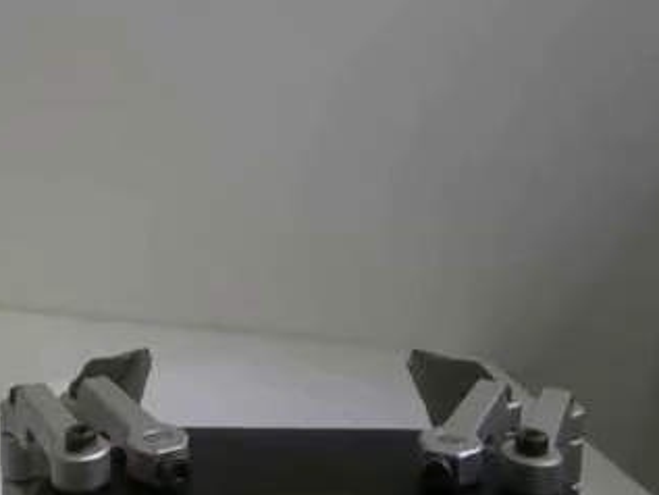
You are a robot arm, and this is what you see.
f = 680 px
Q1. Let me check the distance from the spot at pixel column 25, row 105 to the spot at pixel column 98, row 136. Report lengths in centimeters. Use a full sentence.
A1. The spot at pixel column 25, row 105 and the spot at pixel column 98, row 136 are 7.1 cm apart.

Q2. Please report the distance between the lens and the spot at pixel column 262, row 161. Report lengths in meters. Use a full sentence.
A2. The distance from the camera to the spot at pixel column 262, row 161 is 0.631 m.

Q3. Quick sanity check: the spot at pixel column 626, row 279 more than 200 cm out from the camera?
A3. no

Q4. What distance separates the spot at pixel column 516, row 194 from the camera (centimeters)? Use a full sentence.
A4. Relative to the camera, the spot at pixel column 516, row 194 sits at a depth of 68.3 cm.

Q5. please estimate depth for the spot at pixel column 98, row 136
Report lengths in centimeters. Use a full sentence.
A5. The spot at pixel column 98, row 136 lies at roughly 59.8 cm from the camera.

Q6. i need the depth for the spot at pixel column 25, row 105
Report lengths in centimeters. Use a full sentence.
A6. Looking through the camera, the spot at pixel column 25, row 105 is about 58.2 cm away.

